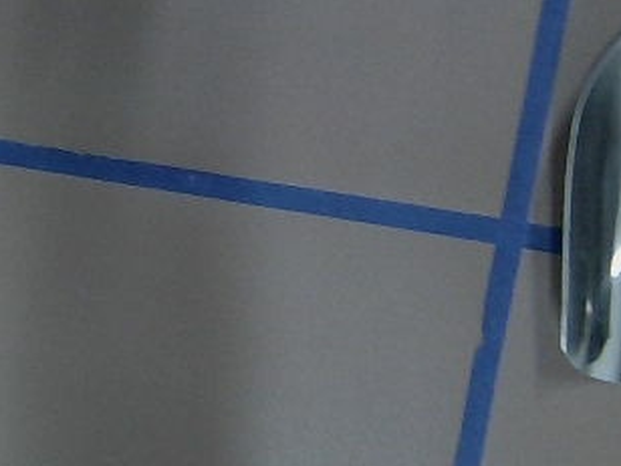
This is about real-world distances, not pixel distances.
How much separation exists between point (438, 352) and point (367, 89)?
10.4 cm

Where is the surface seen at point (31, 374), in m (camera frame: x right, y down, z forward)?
(-0.113, 0.057, 0.369)

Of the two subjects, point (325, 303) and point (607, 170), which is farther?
point (325, 303)

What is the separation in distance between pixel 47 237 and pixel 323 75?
0.415 feet

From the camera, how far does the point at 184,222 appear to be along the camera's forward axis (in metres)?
0.36

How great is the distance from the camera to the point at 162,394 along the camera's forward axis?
14.59 inches

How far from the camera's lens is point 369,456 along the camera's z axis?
1.227ft

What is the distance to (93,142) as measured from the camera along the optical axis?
36.1 cm

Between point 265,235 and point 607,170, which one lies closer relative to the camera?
point 607,170

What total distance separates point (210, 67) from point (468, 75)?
0.10 metres

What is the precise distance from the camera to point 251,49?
14.11 inches

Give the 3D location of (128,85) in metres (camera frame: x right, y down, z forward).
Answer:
(-0.071, -0.058, 0.359)

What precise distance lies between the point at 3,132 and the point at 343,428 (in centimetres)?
17.9

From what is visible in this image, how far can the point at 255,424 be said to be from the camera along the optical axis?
37.2 cm

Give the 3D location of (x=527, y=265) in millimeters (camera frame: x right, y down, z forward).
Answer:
(81, 12, 368)

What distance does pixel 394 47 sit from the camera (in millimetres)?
359

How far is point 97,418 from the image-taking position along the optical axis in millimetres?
371

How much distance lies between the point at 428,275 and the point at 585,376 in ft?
0.23

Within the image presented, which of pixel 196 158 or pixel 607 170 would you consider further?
pixel 196 158

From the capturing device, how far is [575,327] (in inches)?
13.78

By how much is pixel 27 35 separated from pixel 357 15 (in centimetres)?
13.0
